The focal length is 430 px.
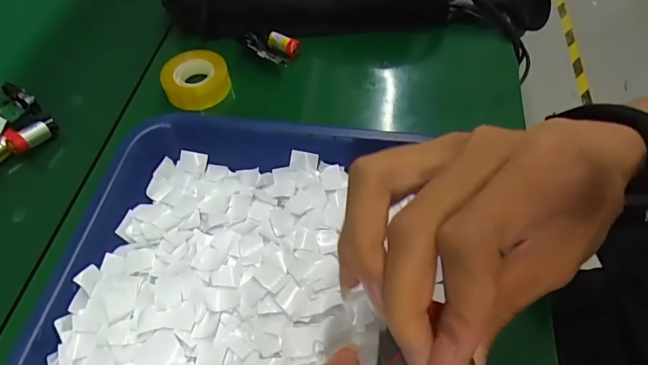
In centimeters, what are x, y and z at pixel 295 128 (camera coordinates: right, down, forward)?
(-2.1, -4.0, 31.1)

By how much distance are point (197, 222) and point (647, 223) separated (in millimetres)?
266

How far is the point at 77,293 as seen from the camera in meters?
0.252

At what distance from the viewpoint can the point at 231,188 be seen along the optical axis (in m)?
0.311

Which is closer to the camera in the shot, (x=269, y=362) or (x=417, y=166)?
(x=417, y=166)

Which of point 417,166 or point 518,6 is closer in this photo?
point 417,166

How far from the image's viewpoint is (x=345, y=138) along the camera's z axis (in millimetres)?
310

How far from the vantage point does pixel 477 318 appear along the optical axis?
13.2 centimetres

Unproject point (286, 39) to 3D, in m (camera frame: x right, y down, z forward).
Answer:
(-0.035, -0.133, 0.397)

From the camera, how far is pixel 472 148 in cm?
15.6

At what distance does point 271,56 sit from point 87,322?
10.42 inches

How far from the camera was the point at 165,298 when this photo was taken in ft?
0.813

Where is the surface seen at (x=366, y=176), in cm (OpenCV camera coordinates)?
(1.6, -0.2, 15.6)

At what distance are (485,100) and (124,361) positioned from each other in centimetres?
32.4

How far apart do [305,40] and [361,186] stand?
0.315 m

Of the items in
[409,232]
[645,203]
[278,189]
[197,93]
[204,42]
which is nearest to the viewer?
[409,232]

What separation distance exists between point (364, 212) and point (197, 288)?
138 mm

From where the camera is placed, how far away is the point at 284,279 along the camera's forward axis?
0.825 ft

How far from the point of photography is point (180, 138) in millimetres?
323

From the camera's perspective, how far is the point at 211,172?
32.3cm

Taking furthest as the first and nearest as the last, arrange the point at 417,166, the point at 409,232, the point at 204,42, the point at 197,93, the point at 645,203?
the point at 204,42, the point at 197,93, the point at 645,203, the point at 417,166, the point at 409,232

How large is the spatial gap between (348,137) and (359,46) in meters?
0.175

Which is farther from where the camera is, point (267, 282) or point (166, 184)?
point (166, 184)
